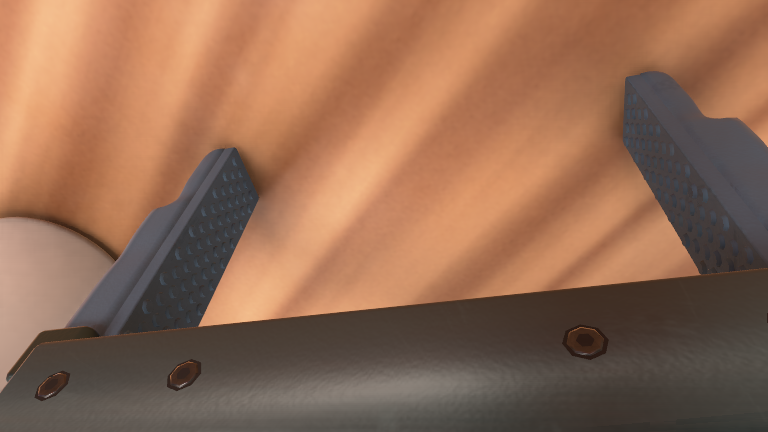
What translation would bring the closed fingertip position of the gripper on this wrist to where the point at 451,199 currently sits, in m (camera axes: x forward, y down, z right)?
(0.011, 0.016, 0.010)

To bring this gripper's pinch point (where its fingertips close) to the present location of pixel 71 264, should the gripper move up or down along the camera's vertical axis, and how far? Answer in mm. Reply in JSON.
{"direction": "down", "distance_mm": 37}

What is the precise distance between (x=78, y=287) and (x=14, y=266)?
19 millimetres

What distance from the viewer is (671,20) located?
12.6 cm

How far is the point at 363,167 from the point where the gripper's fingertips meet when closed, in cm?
2.0

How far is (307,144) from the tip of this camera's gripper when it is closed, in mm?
34

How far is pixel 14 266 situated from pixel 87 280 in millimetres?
21

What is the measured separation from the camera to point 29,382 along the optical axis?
7.4cm

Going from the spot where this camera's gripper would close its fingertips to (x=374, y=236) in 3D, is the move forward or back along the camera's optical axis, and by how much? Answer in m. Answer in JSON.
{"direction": "forward", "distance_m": 0.022}

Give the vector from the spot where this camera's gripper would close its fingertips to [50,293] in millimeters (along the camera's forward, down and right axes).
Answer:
(11, 46, -116)

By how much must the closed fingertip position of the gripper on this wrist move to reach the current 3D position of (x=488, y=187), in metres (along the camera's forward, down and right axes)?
(0.007, 0.012, 0.021)

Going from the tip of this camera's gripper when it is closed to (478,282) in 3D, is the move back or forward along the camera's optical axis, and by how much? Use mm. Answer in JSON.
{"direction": "forward", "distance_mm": 30}

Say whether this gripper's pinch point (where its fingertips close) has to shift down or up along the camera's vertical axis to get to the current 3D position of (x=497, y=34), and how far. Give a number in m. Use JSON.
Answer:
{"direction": "up", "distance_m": 0.025}

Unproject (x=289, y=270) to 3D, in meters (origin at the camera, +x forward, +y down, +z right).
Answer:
(0.185, 0.020, -0.034)

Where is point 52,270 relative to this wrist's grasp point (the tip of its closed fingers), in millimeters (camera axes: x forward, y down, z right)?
(15, 39, -118)

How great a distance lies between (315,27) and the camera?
0.14 meters

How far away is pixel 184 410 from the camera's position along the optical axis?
2.48 inches

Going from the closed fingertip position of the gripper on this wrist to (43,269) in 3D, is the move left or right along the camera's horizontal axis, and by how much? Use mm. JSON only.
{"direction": "left", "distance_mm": 120}

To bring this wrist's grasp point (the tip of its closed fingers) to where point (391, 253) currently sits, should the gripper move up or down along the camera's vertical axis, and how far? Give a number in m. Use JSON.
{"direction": "down", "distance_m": 0.034}

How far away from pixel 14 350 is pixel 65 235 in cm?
4.4
